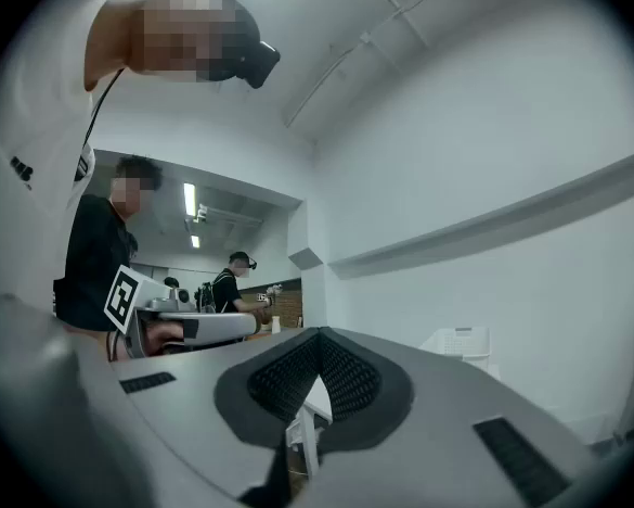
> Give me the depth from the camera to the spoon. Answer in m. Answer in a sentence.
The camera can't see the spoon from here.
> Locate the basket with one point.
column 458, row 344
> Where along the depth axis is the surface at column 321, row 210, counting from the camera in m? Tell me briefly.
Close to 1.6 metres.
